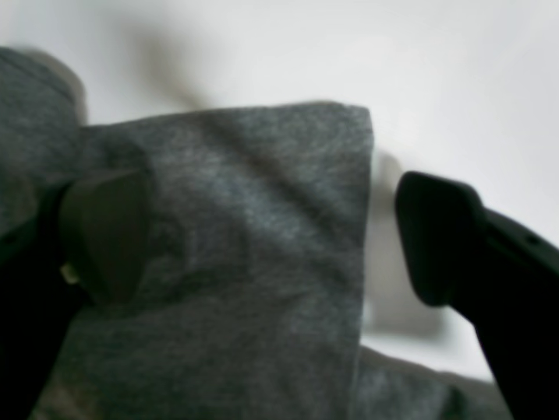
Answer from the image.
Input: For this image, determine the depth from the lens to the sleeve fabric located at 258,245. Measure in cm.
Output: Approximately 10.2 cm
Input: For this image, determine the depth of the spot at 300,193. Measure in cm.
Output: Approximately 10.9 cm
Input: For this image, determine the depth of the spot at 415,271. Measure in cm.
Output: Approximately 8.6 cm
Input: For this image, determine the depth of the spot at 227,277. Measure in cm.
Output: Approximately 10.4 cm
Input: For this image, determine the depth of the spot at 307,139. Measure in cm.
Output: Approximately 12.7 cm
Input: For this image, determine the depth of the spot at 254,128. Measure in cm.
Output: Approximately 12.9 cm
